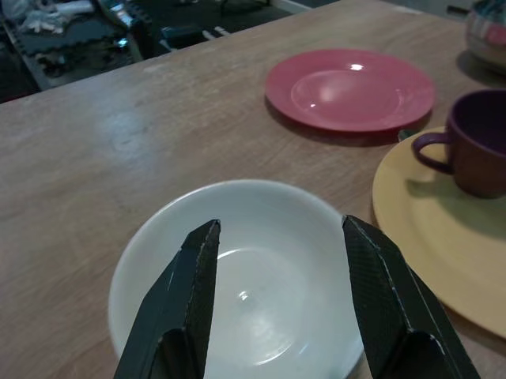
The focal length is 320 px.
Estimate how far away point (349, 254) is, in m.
0.101
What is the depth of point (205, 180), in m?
0.315
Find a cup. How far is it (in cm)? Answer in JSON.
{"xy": [485, 153], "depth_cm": 22.7}
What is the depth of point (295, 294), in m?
0.221
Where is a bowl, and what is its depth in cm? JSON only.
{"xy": [285, 321], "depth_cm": 20.9}
